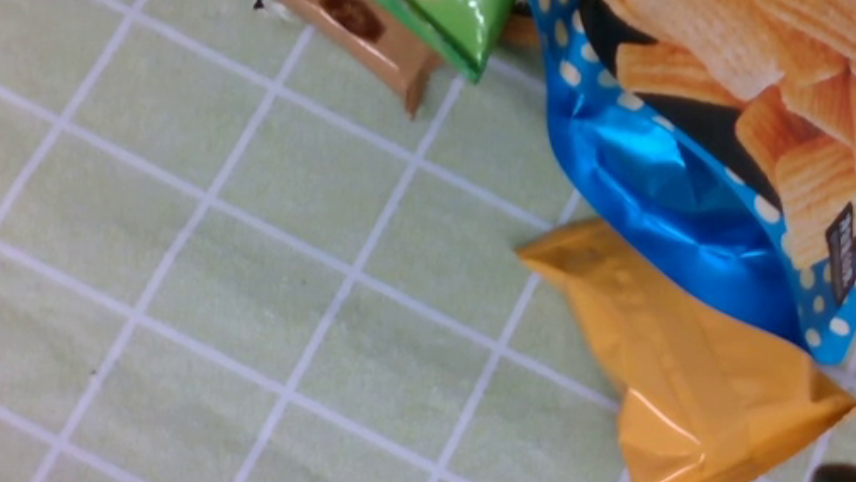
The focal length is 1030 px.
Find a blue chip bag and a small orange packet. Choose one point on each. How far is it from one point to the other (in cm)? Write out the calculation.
Blue chip bag: at (797, 2), depth: about 25.6 cm
Small orange packet: at (724, 399), depth: about 28.2 cm
Offset across the image: about 10.2 cm
Depth offset = 28.2 - 25.6 = 2.6 cm
Total distance = sqrt(offset across the image^2 + depth offset^2) = sqrt(10.2^2 + 2.6^2) = 10.5 cm
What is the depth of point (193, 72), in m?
0.315
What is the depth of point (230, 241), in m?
0.305
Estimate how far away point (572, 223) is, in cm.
31.5
